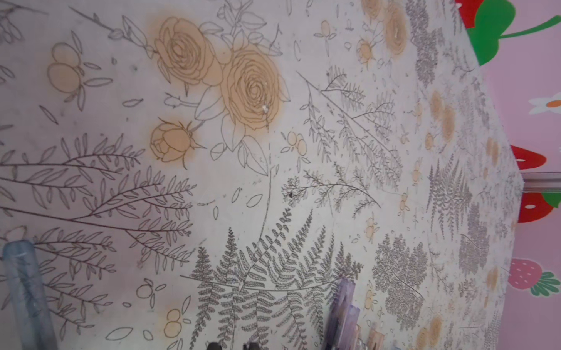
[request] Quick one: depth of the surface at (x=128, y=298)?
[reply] The camera is 9.8 cm from the surface at (x=128, y=298).
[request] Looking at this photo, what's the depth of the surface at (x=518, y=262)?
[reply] Maybe 65.4 cm.
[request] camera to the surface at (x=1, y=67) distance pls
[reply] The surface at (x=1, y=67) sits about 7.5 cm away.
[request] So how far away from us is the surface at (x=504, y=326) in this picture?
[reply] Roughly 61.6 cm.
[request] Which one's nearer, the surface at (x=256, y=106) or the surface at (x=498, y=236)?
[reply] The surface at (x=256, y=106) sits closer.
